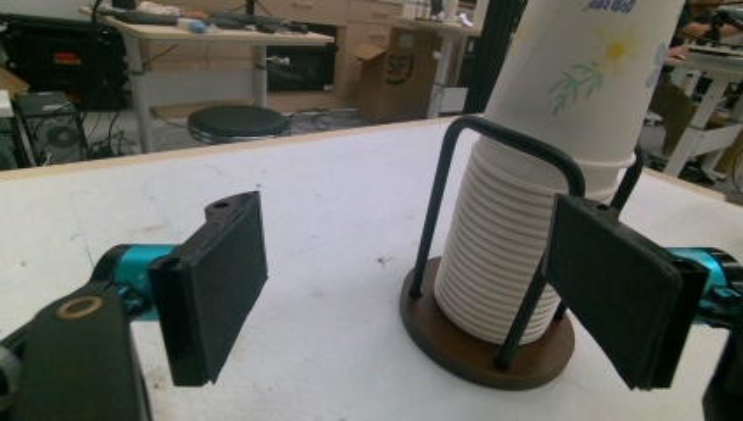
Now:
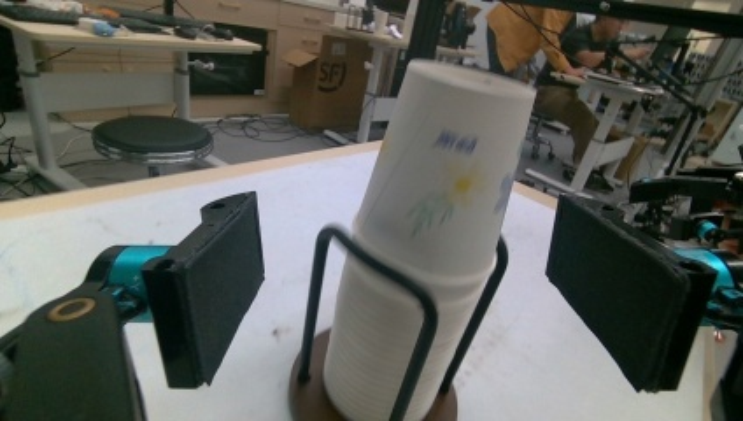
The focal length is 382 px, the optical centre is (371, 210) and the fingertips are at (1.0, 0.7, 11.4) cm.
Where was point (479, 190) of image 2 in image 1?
[632, 57]
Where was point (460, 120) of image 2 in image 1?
out of view
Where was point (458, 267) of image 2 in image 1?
[600, 150]
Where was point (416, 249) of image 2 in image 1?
[556, 130]
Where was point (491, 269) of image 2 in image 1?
[630, 162]
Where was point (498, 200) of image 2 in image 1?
[652, 72]
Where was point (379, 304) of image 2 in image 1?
[509, 196]
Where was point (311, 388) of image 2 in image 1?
[423, 303]
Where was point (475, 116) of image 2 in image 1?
out of view
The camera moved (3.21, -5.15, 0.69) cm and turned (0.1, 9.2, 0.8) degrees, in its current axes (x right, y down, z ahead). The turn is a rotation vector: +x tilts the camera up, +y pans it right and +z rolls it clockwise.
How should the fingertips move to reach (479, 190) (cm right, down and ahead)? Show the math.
In image 1: (632, 57)
Lens distortion: small
Without the rotation = (632, 57) rotated by (-0.1, -9.2, -0.8) degrees = (548, 68)
Parallax in y = 68 - 190 = -122 px
Pixels from centre = 68 - 210 = -142 px
Depth = (focal length * move down - pixels from centre * move ahead) / parallax = (382 * (-5.15) - (-142) * 0.69) / (-122) = (-1967.3 - (-97.98)) / (-122) = -1869.32 / (-122) = 15.3 cm
Right of the camera = (x - centre x) * depth / focal length = (479 - 371) * 15.3 / 382 = 4.3 cm
Down from the camera = (y - centre y) * depth / focal length = (190 - 210) * 15.3 / 382 = -0.8 cm
Offset = (right, down, depth) - fingertips = (4.3, -0.8, 15.3) - (1.0, 0.7, 11.4) = (3.3, -1.5, 3.9) cm
If I closed now, would that point be between the fingertips? no
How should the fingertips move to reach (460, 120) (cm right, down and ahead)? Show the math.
In image 1: out of view, so can't triangulate
Estimated depth ≈ 14.5 cm
Right of the camera = (x - centre x) * depth / focal length = (460 - 371) * 14.5 / 382 = 3.4 cm
Down from the camera = (y - centre y) * depth / focal length = (120 - 210) * 14.5 / 382 = -3.4 cm
Offset = (right, down, depth) - fingertips = (3.4, -3.4, 14.5) - (1.0, 0.7, 11.4) = (2.4, -4.1, 3.1) cm
If I closed now, would that point be between the fingertips? no
